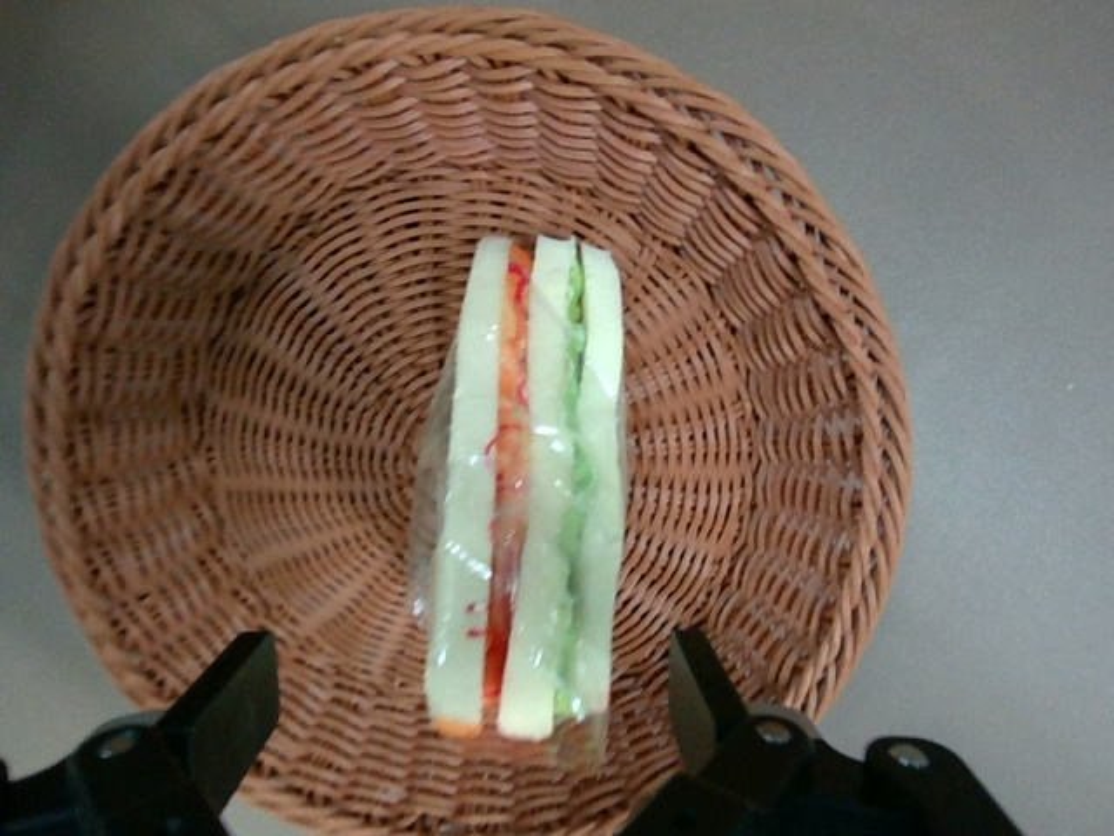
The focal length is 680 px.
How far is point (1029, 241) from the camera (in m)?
0.24
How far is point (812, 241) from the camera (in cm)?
19.7
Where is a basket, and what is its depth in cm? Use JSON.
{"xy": [174, 350], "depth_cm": 24.5}
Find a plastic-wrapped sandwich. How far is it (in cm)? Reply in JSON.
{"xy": [523, 504], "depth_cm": 17.7}
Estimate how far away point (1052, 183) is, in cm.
24.0
